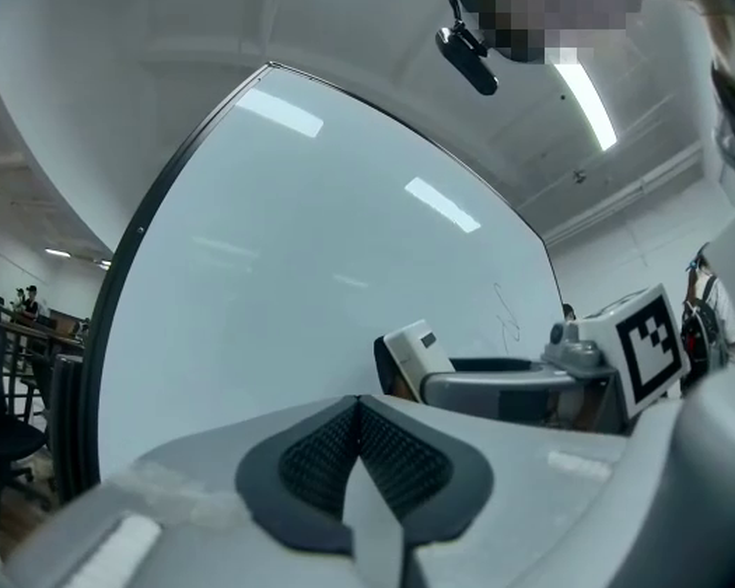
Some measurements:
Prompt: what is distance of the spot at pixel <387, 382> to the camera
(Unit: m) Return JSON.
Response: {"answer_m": 0.148}

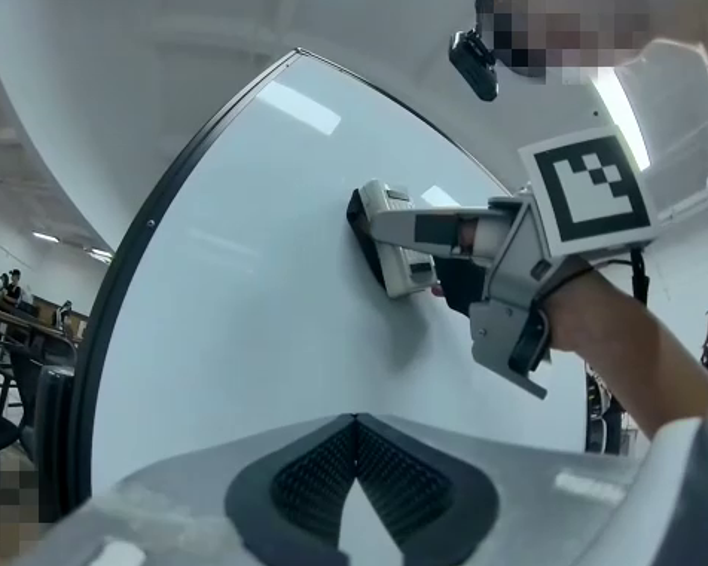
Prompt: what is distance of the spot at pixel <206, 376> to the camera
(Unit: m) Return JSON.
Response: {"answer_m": 0.118}

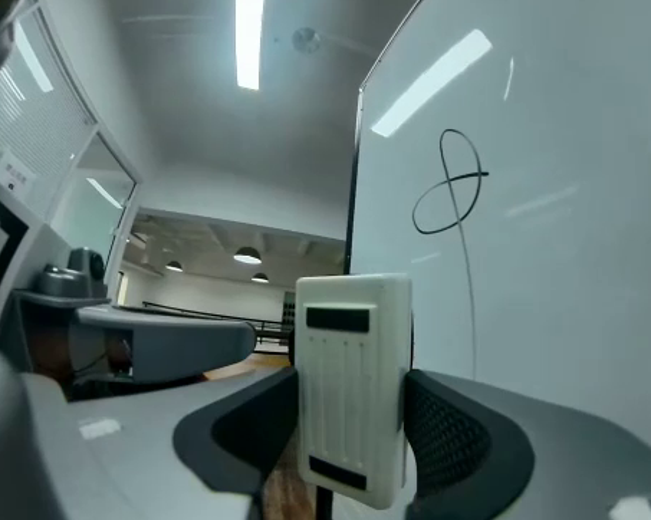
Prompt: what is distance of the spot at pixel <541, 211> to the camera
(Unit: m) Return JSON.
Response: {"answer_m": 0.103}

